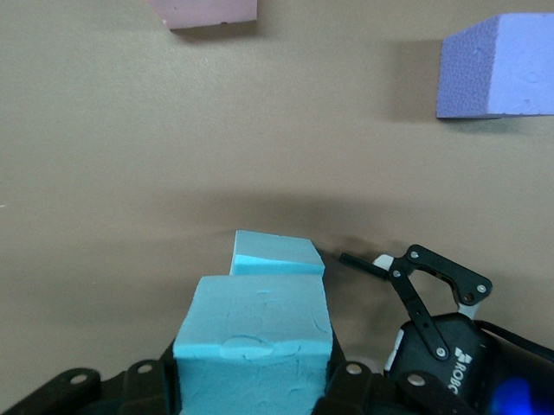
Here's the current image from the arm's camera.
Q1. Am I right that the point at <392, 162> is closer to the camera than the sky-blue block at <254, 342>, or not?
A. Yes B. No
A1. B

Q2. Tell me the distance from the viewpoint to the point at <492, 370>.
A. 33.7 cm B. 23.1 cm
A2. B

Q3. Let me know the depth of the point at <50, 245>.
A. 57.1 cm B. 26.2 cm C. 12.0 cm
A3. B

